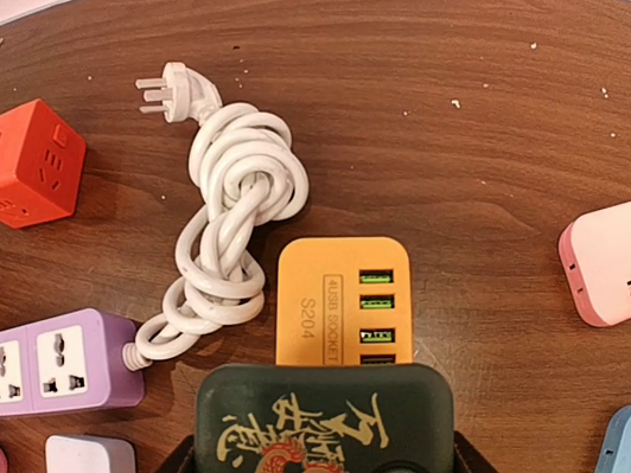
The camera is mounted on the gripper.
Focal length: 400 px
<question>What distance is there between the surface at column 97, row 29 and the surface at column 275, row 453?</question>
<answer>390 mm</answer>
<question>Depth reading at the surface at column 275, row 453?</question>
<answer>72 mm</answer>
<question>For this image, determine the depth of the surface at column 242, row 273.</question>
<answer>180 mm</answer>
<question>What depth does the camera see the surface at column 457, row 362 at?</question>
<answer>174 mm</answer>
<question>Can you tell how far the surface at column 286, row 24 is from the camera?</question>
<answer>265 mm</answer>
